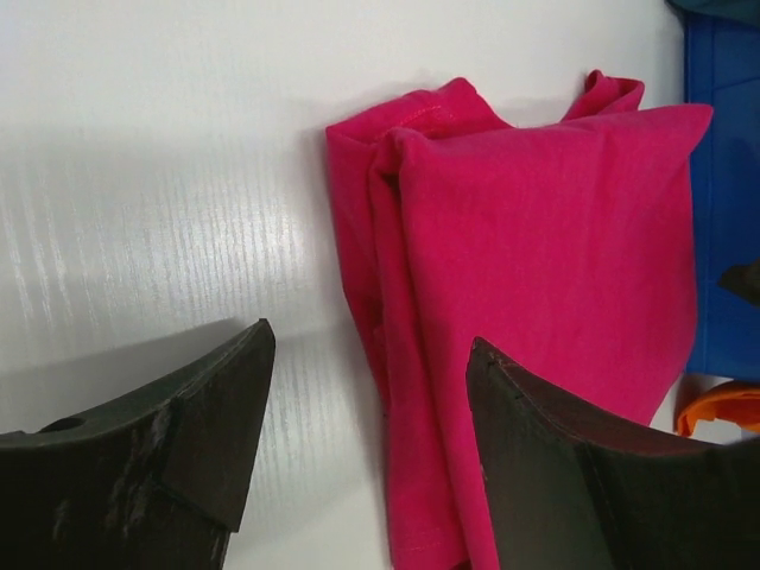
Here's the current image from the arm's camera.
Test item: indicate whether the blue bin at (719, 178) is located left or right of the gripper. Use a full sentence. Relative to the end effector, the blue bin at (719, 178) falls on the right.
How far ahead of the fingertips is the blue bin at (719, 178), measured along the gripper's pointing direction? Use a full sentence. The blue bin at (719, 178) lies ahead of the gripper tips, along the gripper axis, by 0.24 meters.
